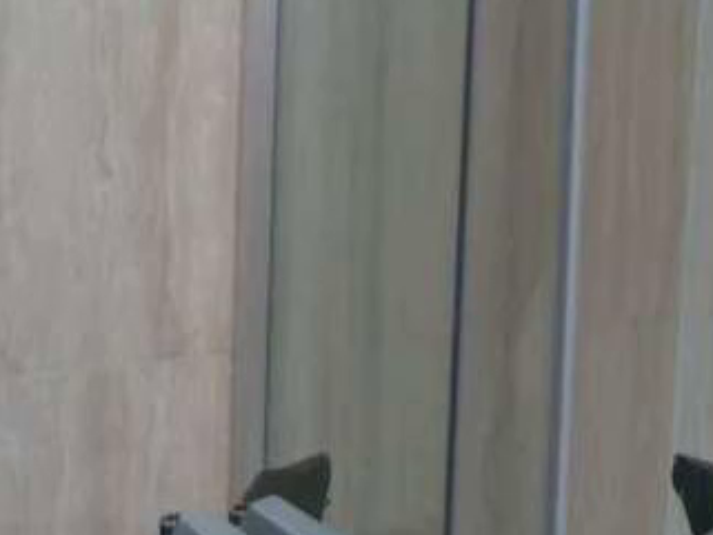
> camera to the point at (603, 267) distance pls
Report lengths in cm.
117.3 cm
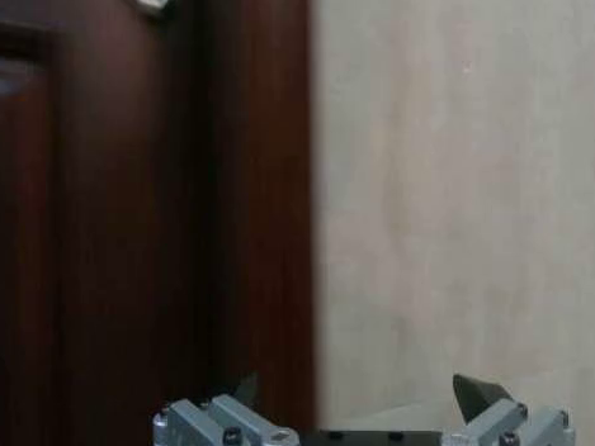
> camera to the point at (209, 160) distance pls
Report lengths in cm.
38.8 cm
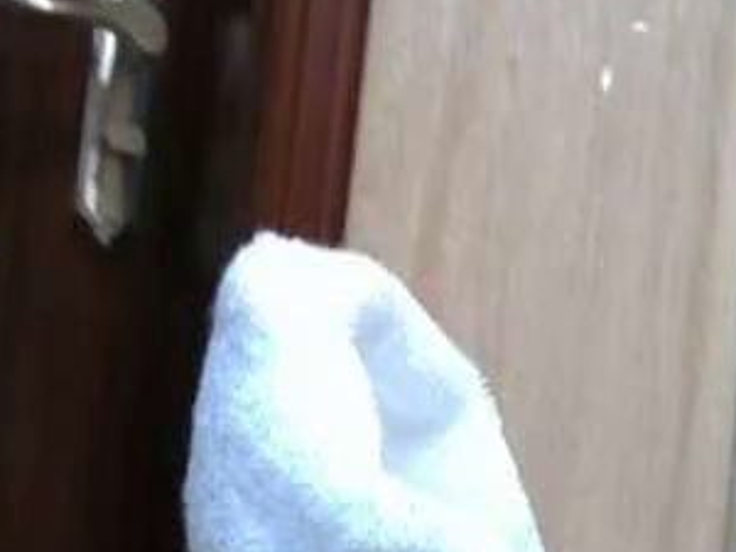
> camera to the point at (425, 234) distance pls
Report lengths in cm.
59.3 cm
